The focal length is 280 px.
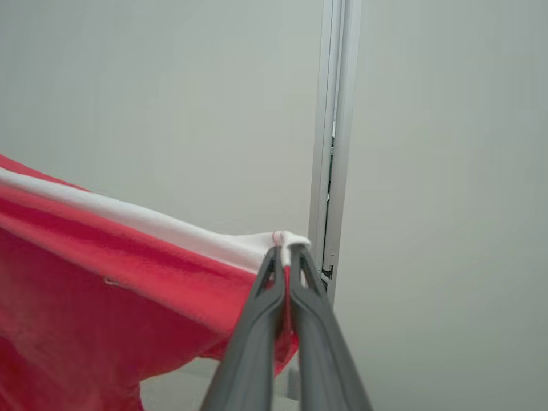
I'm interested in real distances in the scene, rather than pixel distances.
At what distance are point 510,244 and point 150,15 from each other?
35.07 inches

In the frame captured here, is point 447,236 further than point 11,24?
No

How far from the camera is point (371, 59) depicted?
21.95 inches

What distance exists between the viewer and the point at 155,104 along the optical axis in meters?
0.68

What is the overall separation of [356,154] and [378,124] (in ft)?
0.23

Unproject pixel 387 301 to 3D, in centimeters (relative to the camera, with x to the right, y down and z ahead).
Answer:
(24.2, 20.6, 58.2)

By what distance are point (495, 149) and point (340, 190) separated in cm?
29.2

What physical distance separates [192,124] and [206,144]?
0.177 ft

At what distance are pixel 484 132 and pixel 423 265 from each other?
0.898 feet

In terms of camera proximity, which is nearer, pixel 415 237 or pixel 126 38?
pixel 415 237

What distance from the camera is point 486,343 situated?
20.69 inches

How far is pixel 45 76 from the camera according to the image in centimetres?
76.1

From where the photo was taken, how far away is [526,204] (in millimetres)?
496

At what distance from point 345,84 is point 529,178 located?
0.38m

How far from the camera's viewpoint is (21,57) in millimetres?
776

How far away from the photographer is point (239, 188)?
64.7 cm

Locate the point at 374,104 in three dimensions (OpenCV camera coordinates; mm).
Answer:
(197, -198, 564)

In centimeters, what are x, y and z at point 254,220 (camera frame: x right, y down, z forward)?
(-4.4, 3.4, 64.4)

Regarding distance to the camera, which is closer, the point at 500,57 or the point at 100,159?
the point at 500,57

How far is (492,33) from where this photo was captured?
1.631 feet

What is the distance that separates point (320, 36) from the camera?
569 millimetres
